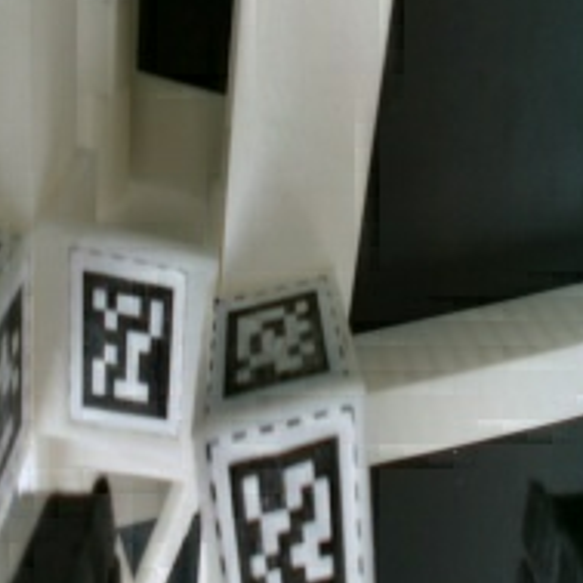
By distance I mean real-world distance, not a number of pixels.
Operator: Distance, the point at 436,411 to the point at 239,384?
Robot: They're about 13.9 centimeters apart.
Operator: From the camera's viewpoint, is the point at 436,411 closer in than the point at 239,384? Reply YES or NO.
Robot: NO
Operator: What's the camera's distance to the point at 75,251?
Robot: 10.7 centimeters, roughly.
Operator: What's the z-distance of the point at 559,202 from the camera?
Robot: Roughly 22.3 centimeters.
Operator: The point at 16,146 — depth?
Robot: That's 10.1 centimeters.
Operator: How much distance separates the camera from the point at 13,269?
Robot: 9.7 centimeters from the camera.
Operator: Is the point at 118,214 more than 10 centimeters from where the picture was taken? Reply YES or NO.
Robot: YES
